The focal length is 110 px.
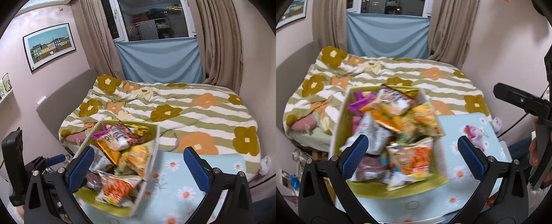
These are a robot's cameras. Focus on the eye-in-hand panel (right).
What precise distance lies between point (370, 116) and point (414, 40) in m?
1.45

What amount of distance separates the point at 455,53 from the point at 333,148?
1622 mm

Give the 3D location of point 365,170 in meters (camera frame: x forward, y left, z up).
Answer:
(0.187, 0.108, -0.144)

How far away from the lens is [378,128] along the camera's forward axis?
0.734ft

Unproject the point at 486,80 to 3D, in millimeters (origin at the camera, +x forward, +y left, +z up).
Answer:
(998, -835, 294)

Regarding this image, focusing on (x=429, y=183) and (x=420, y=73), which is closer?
(x=429, y=183)

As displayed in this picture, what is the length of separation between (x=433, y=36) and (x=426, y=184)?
141.7cm

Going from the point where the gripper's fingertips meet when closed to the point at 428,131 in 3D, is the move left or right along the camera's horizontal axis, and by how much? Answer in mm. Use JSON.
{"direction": "right", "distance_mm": 36}

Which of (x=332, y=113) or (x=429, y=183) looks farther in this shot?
(x=332, y=113)

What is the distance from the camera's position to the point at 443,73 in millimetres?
1063

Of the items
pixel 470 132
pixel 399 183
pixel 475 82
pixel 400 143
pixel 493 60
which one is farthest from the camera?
pixel 475 82

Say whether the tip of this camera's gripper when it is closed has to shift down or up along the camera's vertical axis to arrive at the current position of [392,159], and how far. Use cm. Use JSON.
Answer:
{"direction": "down", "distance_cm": 7.6}

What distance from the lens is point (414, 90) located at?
357mm

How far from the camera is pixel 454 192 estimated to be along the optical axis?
0.23 meters

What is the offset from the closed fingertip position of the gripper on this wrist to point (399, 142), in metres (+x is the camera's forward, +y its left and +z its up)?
(0.109, 0.033, -0.052)

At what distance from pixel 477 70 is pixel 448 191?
133.8cm

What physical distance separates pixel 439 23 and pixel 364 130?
4.504ft

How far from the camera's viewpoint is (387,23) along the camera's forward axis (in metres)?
1.04

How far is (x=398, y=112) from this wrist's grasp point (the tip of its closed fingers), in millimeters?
117

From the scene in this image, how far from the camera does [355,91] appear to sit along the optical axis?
1.002ft

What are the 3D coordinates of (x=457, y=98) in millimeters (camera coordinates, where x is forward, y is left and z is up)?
(832, -366, 60)

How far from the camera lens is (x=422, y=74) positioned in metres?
1.00

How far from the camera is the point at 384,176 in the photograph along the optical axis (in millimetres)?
204

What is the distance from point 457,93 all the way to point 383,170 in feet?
2.83

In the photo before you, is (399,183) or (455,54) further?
(455,54)

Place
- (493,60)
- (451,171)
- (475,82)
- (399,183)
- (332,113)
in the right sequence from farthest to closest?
1. (475,82)
2. (493,60)
3. (332,113)
4. (451,171)
5. (399,183)

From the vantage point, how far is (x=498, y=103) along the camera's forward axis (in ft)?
2.75
